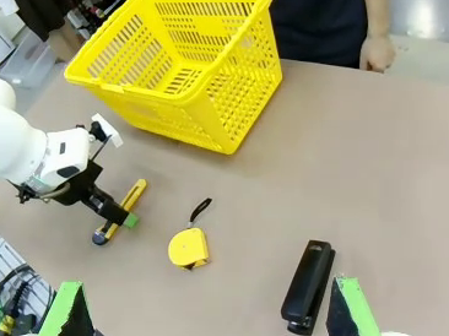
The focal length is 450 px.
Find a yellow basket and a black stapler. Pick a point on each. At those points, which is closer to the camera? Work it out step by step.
Yellow basket: pixel (179, 60), depth ≈ 96.5 cm
Black stapler: pixel (307, 285), depth ≈ 51.2 cm
Compare the depths: 51.2 < 96.5
Answer: black stapler
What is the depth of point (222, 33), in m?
0.82
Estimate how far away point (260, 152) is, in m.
0.73
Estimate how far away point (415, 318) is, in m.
0.47
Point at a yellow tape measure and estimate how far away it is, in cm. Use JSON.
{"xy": [187, 245], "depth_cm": 65.6}
